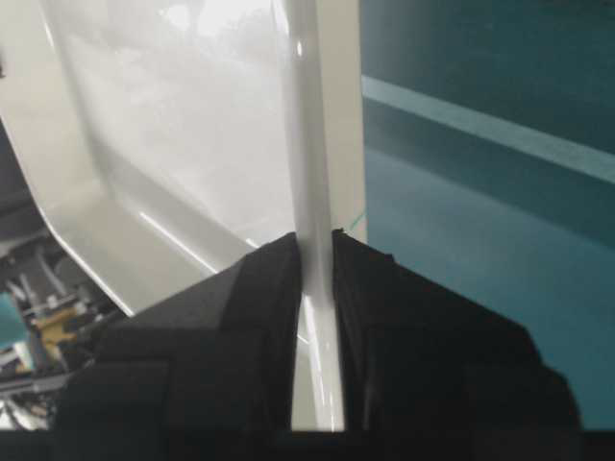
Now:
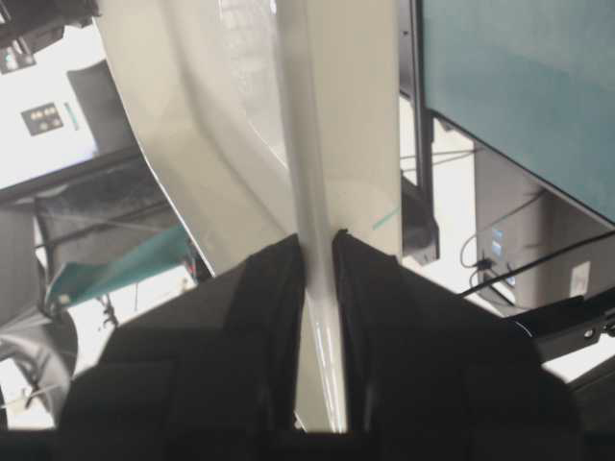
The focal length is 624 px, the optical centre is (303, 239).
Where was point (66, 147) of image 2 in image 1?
out of view
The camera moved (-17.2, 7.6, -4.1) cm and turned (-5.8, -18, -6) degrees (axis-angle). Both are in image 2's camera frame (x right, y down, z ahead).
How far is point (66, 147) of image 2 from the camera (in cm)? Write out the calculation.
In image 1: out of view, so can't triangulate
Depth by eye: about 282.1 cm
